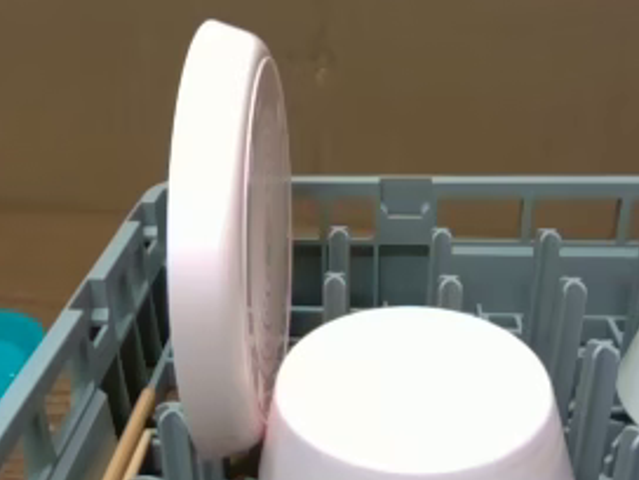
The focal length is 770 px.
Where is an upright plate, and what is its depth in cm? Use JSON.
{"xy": [231, 236], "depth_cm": 25.1}
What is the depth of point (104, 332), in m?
0.349
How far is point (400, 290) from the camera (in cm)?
45.6
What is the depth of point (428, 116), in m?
0.574
